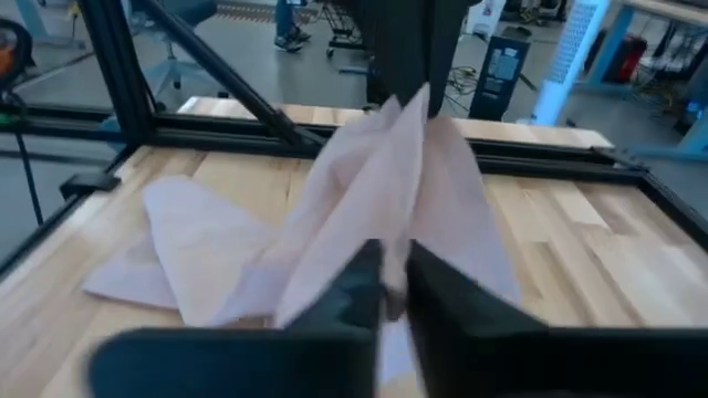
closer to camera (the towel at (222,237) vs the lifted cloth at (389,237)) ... The lifted cloth.
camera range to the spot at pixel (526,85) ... 299 cm.
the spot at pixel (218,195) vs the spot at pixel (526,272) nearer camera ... The spot at pixel (526,272).
